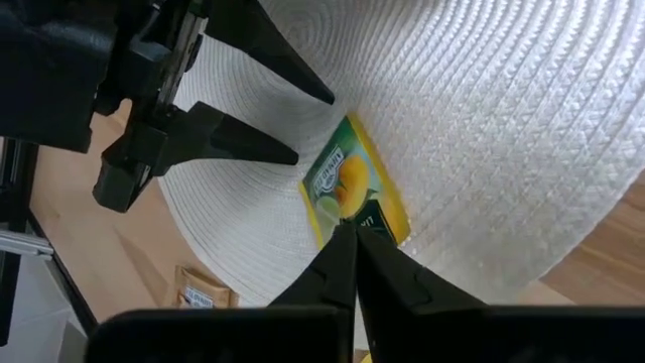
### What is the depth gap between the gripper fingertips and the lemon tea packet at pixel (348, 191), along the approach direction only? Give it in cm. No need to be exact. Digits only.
7

